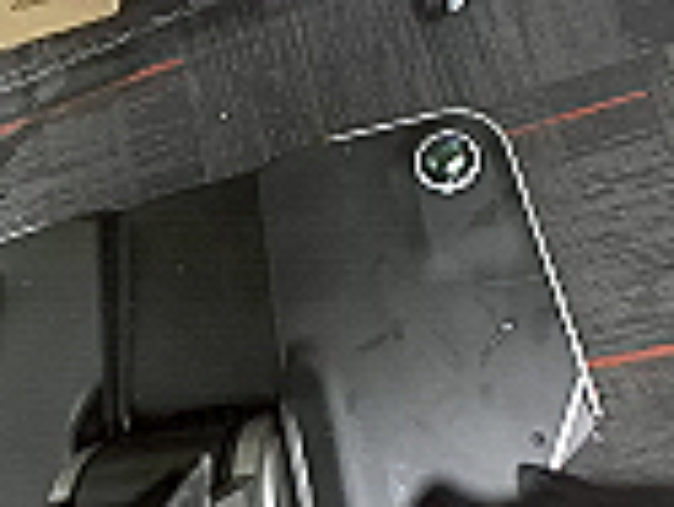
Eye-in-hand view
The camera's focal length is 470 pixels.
Roughly how far is point (212, 266) from point (186, 299) in the actual scene, in centimeters? -> About 4.4 centimetres apart.
Find out if point (186, 299) is farther than 100 centimetres from the camera
True or false? -> false
Point (212, 266) vs point (369, 62): is the first one farther from the camera? True or false? -> false
How far is point (342, 121) from where the picture was taken, in centimeters? -> The depth is 74.1 centimetres.
how far between point (369, 62) and point (342, 121)
(in centimeters) -> roughly 10.2 centimetres
How far into the scene is point (633, 353), counting from the camera, in centimeters? -> 65.5 centimetres.
